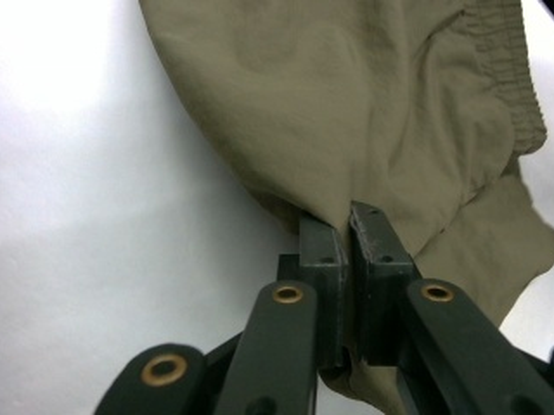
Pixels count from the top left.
Question: Guess how far the spot at (21, 99) is from the lens. Roughly is fine. Spell it out.
Answer: Eight inches.

Question: Tell me the distance between the camera and the spot at (141, 120). Roughly is fine. Spell it out.
Answer: Eight inches.

Question: What depth does the camera see the spot at (30, 173) at? Roughly is fine. Spell it out.
Answer: Seven inches.

Question: I want the one farther from the camera, the spot at (82, 220) or the spot at (385, 260).
Answer: The spot at (82, 220).

